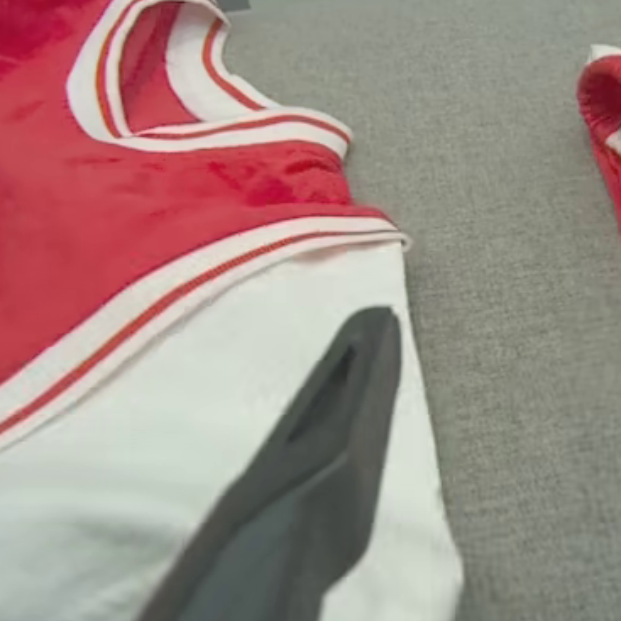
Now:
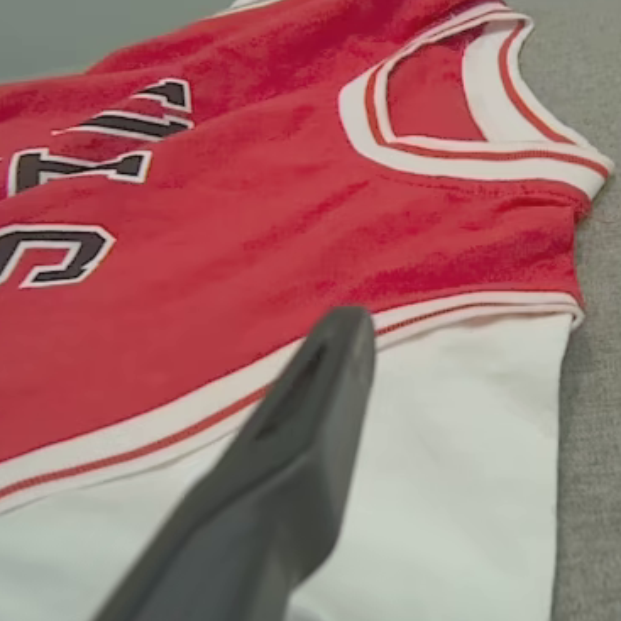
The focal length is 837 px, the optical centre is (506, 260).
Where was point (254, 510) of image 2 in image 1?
on the gripper
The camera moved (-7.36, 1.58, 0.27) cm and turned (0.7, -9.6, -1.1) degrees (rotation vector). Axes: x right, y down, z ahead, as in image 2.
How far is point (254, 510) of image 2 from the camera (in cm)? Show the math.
Match in image 1: it moves with the camera, so can't triangulate
Depth by eye ≈ 7.5 cm
